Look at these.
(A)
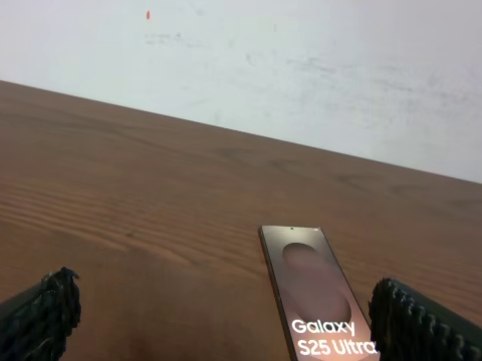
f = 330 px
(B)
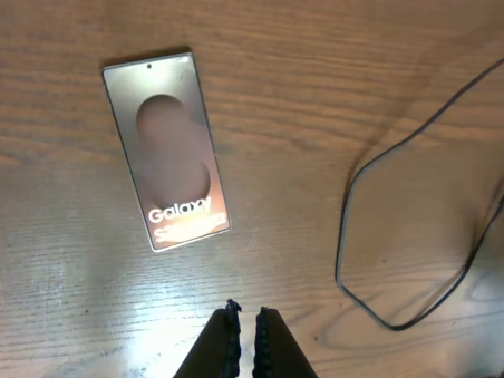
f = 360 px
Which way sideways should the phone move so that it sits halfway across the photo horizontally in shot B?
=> right
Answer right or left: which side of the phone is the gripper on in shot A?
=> left
